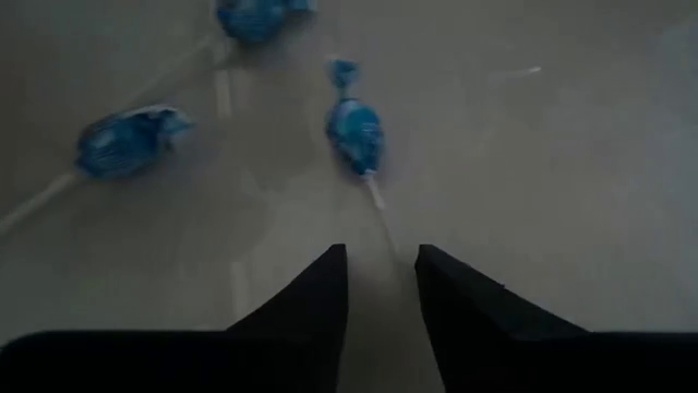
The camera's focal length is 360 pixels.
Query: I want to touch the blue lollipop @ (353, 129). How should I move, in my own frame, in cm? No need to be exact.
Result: The fingertips need to go 1 centimeter to the left, 4 centimeters up and 1 centimeter forward.
